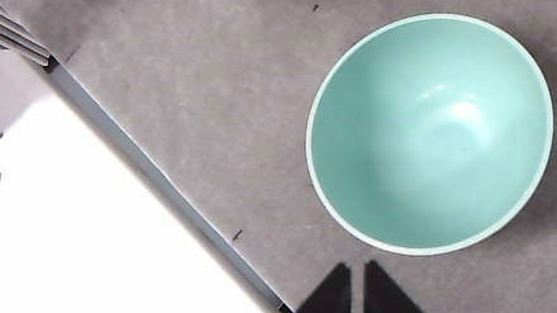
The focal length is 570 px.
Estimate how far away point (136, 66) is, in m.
0.423
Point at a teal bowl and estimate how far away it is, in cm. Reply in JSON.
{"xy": [429, 140], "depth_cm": 32.3}
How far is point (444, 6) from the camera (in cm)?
34.8
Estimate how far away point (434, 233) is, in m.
0.289
